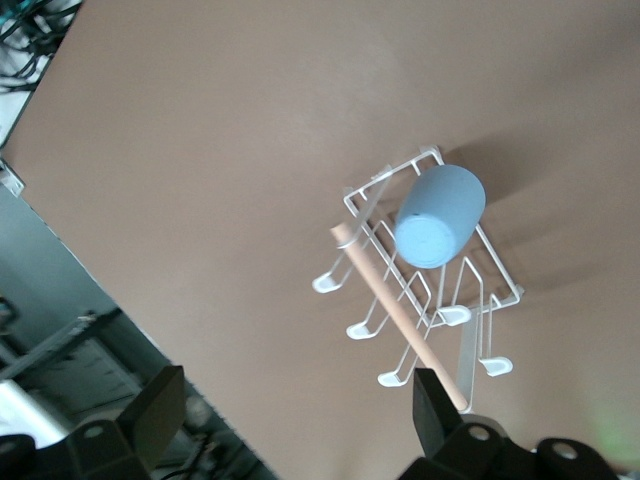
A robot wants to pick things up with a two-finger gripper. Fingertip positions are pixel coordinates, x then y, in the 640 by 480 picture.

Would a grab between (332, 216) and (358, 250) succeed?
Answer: No

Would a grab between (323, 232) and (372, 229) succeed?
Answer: No

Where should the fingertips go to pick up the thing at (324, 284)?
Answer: [[319, 256], [355, 279]]

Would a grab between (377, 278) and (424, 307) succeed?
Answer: No

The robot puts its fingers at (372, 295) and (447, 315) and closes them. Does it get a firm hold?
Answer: Yes

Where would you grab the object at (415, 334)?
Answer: [[389, 321], [439, 302]]

